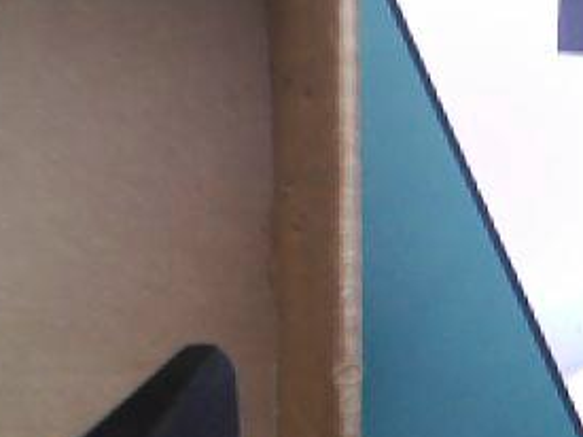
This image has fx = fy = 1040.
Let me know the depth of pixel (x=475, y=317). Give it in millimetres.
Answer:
That's 251 mm.
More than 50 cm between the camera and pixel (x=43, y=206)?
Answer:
no
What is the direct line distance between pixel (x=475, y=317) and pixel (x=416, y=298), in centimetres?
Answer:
I'd say 1.5 cm.
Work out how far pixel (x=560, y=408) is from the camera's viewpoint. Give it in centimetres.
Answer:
Looks like 25.3 cm.
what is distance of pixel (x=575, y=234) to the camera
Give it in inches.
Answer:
Roughly 16.1 in from the viewpoint.
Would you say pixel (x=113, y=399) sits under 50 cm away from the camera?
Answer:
yes
